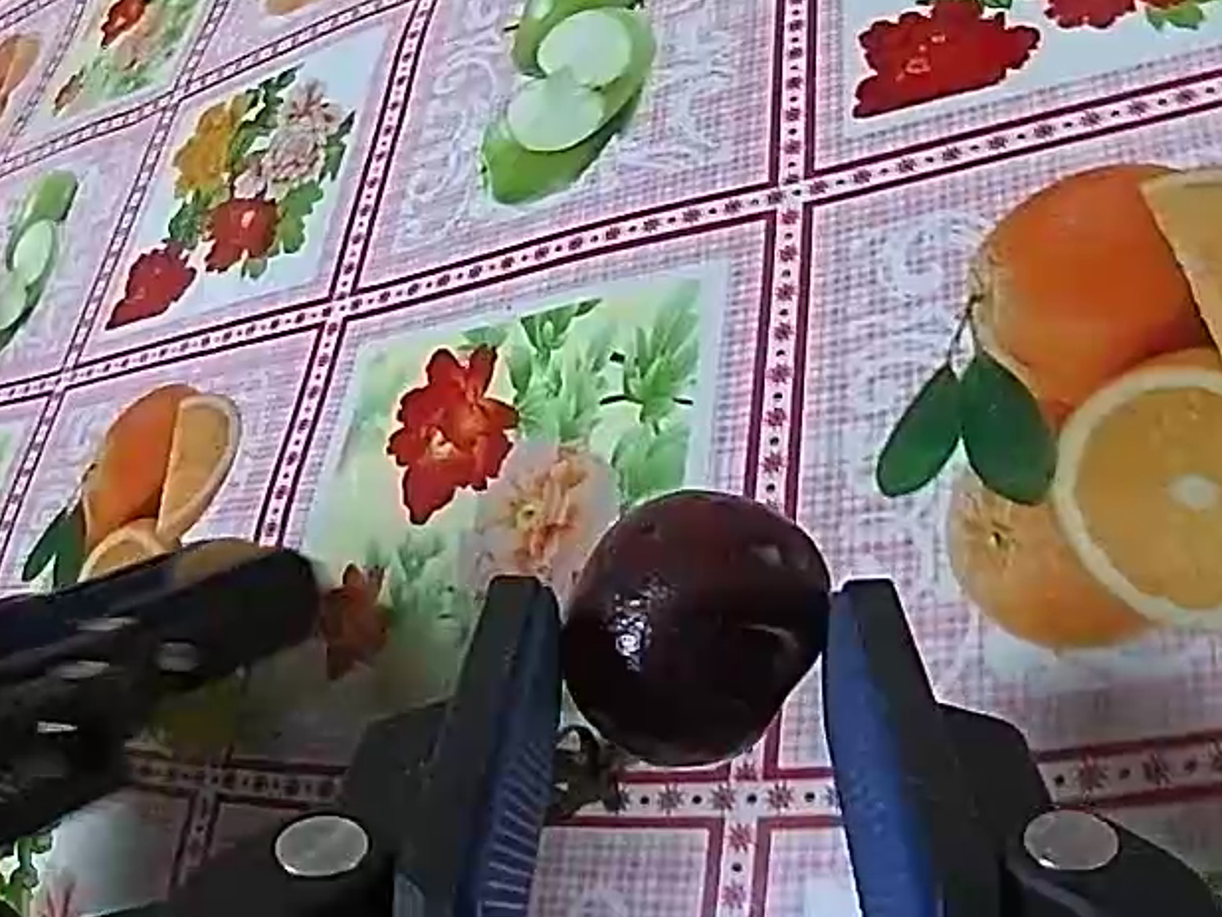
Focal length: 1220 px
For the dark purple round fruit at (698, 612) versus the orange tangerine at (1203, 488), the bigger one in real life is the orange tangerine.
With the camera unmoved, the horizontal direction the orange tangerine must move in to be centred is left.
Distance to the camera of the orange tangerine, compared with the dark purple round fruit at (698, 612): farther.
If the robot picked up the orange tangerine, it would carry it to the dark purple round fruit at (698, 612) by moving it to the left in the frame.
